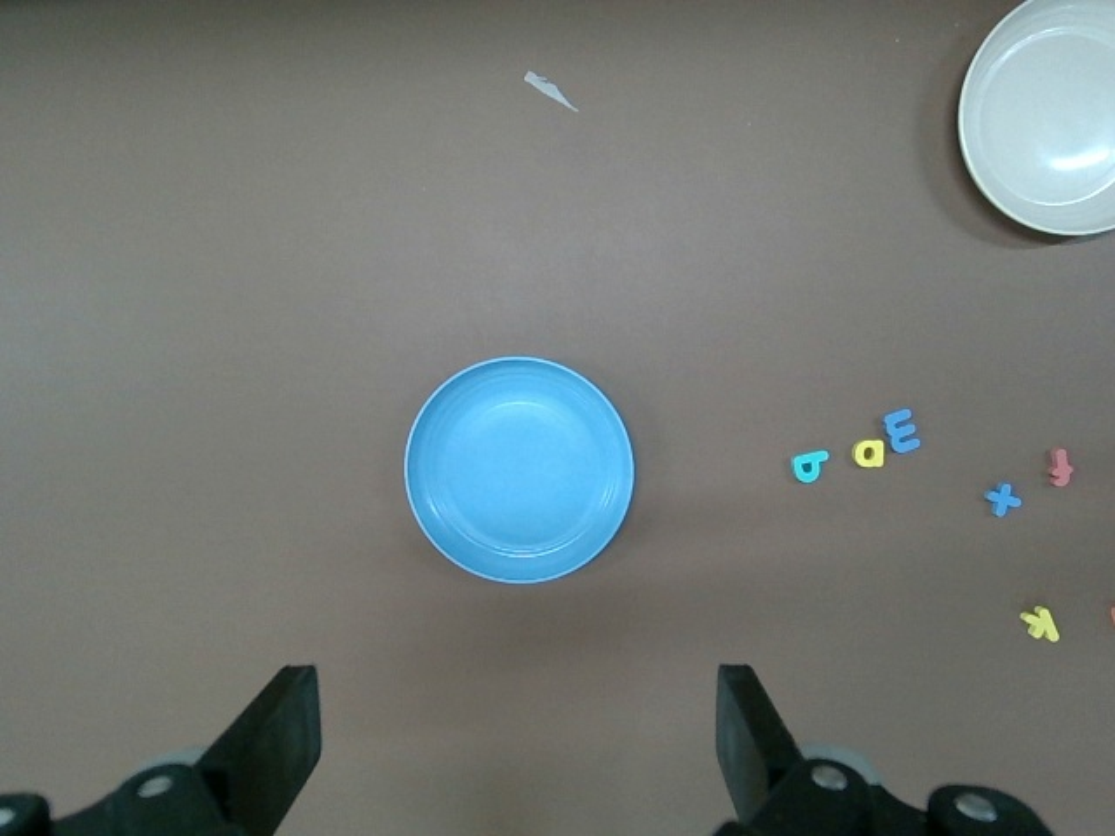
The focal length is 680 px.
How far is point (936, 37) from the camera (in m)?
0.563
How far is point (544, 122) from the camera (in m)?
0.578
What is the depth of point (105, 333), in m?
0.604
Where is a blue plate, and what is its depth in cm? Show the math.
Position in the image: (520, 462)
Edge pixels: (406, 470), (633, 470)
Apparent size = 633 − 406 = 227 px
Real size ≈ 19.5 cm
Depth = focal length × real size ÷ apparent size = 680 × 19.5 ÷ 227 = 58.4 cm
